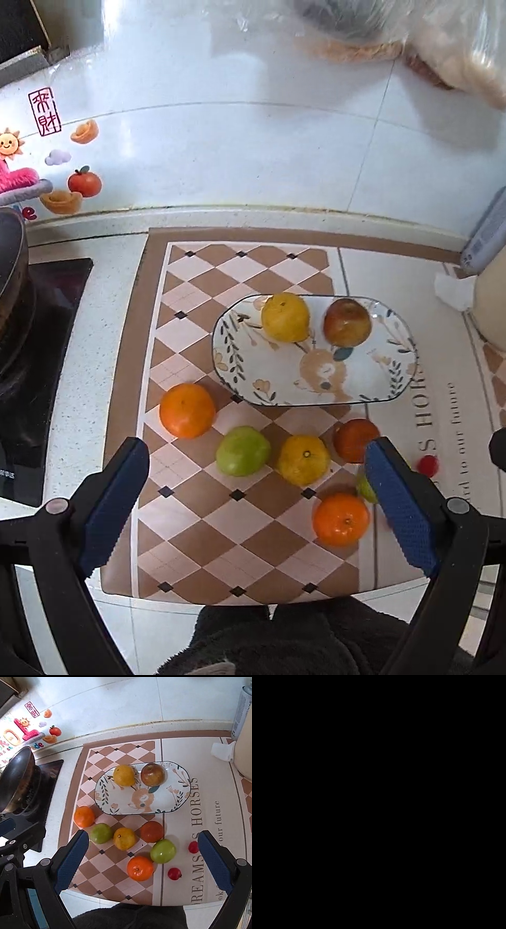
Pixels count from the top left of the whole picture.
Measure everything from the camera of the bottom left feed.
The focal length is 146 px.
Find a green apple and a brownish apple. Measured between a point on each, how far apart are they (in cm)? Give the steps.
Green apple: pixel (101, 833), depth: about 34.0 cm
Brownish apple: pixel (152, 774), depth: about 36.6 cm
Difference in the image plane: about 19.4 cm
Depth difference = 36.6 - 34.0 = 2.6 cm
Straight-line distance = sqrt(difference in the image plane^2 + depth difference^2) = sqrt(19.4^2 + 2.6^2) = 19.6 cm
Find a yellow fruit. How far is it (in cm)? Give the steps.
Position in the image: (124, 775)
Opposite edges: (112, 775), (135, 775)
Apparent size = 135 - 112 = 23 px
True size: about 6.0 cm
Distance = focal length * true size / apparent size = 146 * 6.0 / 23 = 38.1 cm
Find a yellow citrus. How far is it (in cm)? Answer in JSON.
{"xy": [123, 838], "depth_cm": 31.6}
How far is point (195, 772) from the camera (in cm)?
41.1
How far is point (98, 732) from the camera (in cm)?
52.2
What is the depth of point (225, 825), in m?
0.328
